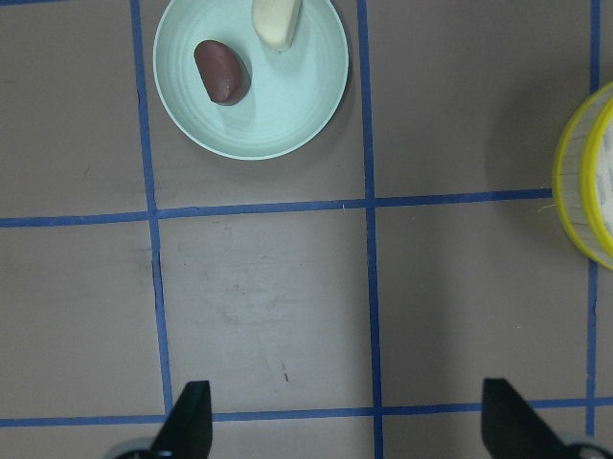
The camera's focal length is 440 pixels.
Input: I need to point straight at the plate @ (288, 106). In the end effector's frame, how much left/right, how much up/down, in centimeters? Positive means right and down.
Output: (-3.4, -15.7)
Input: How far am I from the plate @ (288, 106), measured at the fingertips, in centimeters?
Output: 36.8
